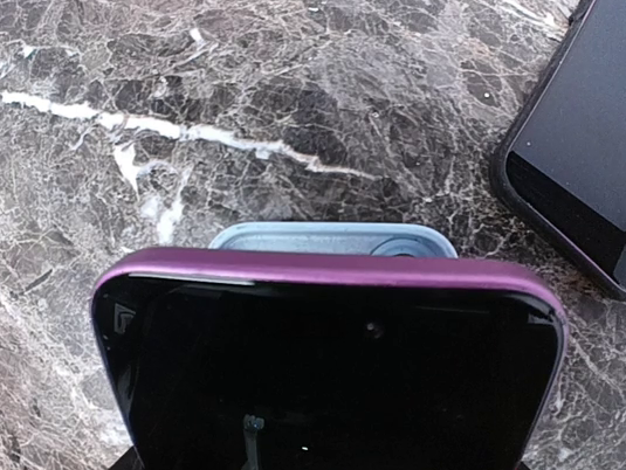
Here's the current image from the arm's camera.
Operator: Figure out the depth difference between the light blue phone case at pixel (329, 239) and the closer purple-edged phone at pixel (329, 394)
In inches, please. Just the number.
Robot: 2.7
Operator: Figure out the depth difference between point (139, 13) and the closer point (607, 440)
In inches, please. Just the number.
Robot: 1.4
Operator: Estimate the camera's range to point (578, 350). In inches, please. Just the number.
Robot: 4.4
Operator: If I'm looking through this camera, how far away is point (372, 156) in inches? Just the number.
Robot: 5.0
